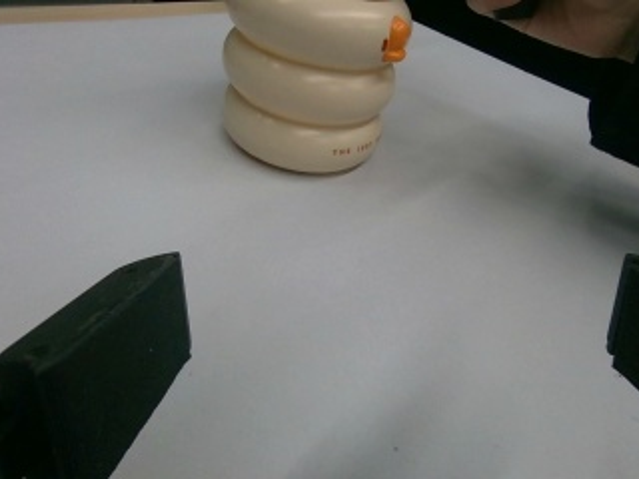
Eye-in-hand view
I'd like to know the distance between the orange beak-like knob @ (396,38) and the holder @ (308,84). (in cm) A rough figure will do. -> About 5cm.
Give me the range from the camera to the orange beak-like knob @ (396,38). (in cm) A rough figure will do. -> About 22cm.
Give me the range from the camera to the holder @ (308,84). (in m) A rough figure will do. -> About 0.22m.
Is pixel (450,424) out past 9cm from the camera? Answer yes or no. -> Yes.
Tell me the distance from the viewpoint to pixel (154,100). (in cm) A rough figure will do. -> About 30cm.
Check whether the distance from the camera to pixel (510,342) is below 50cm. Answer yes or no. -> Yes.
